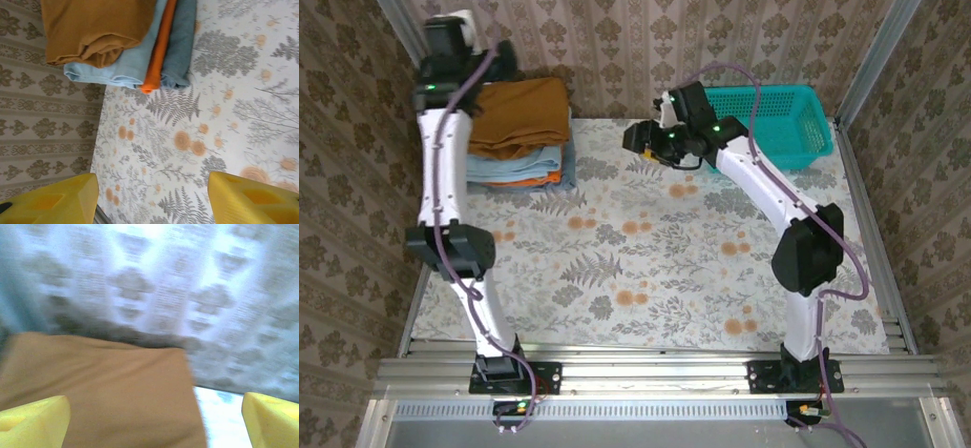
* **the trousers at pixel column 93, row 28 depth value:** 31.0 cm
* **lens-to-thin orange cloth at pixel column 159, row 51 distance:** 34.8 cm
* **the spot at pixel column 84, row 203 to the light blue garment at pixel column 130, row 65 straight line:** 26.4 cm
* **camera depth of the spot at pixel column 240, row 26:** 31.2 cm
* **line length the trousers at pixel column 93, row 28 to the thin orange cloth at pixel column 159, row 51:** 12.3 cm
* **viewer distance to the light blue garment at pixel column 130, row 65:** 31.3 cm
